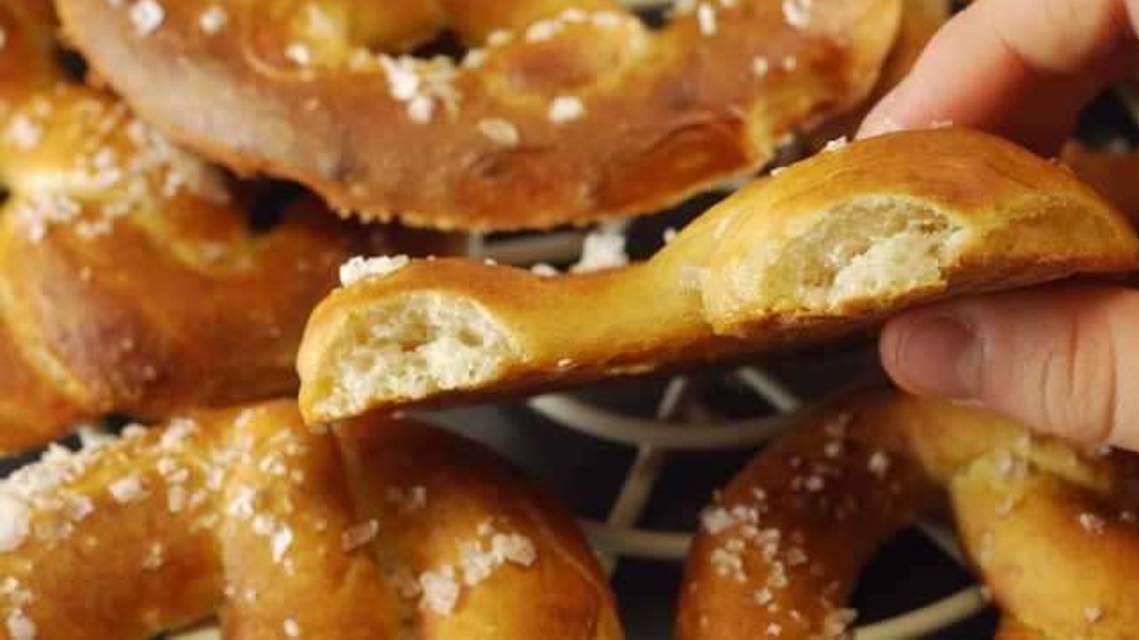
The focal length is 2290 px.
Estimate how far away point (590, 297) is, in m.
0.338
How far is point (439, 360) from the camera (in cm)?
33.7
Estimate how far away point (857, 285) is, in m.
0.318
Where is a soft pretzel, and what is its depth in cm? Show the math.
Location: (718, 280)
Edge pixels: (299, 365), (1102, 201)
Apparent size = √((1102 - 299)² + (365 - 201)²) = 820 px
True size ≈ 11.8 cm
Distance = focal length × true size / apparent size = 2290 × 11.8 / 820 = 33.0 cm
